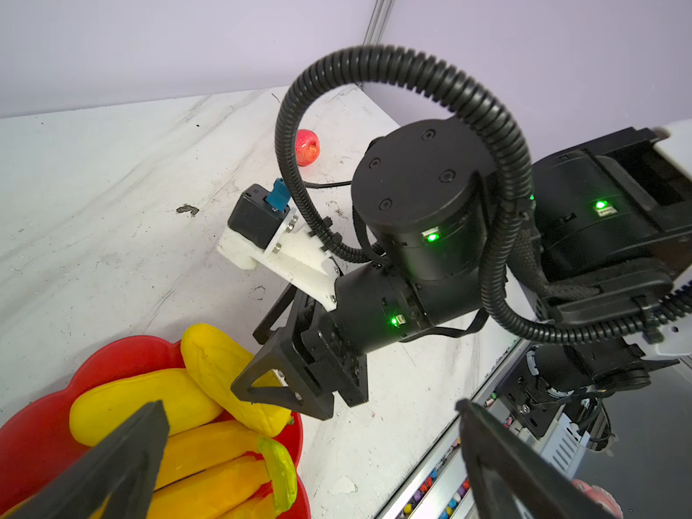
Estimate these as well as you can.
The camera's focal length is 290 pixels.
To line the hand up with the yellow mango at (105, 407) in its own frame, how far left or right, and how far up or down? It's 172 mm left and 127 mm down.
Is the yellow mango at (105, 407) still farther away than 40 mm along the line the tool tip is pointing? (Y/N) Y
